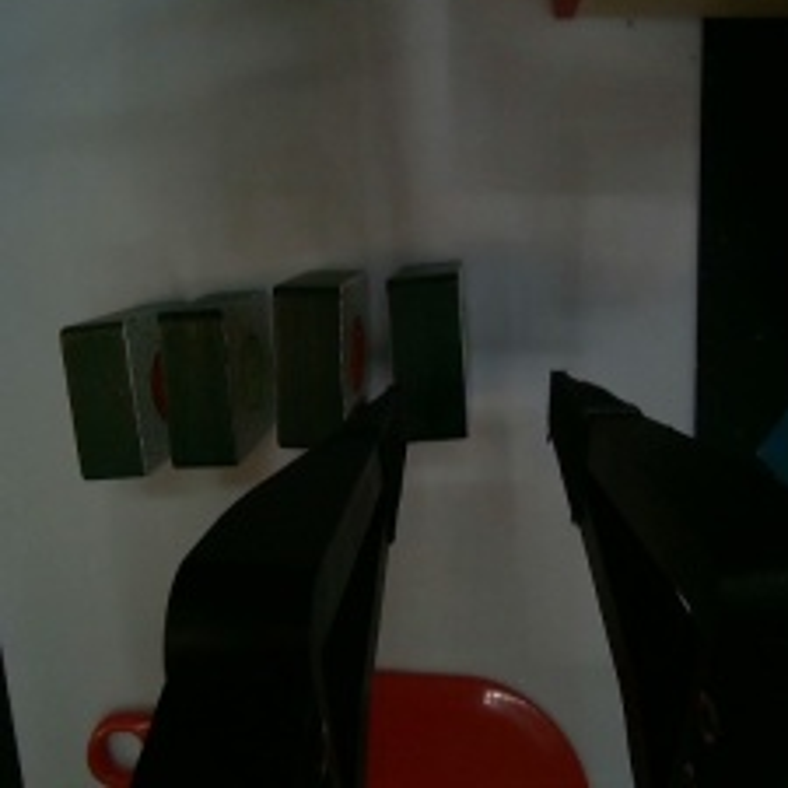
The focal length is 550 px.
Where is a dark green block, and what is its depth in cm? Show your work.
Location: (425, 299)
Edges: (392, 354), (462, 350)
Apparent size = sqrt((462 - 392)**2 + (354 - 350)**2) = 70 px
Actual size ~ 2.0 cm
Distance = focal length * actual size / apparent size = 550 * 2.0 / 70 = 15.7 cm
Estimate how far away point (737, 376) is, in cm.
17.4
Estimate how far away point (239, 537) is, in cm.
7.9
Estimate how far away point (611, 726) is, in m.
0.200
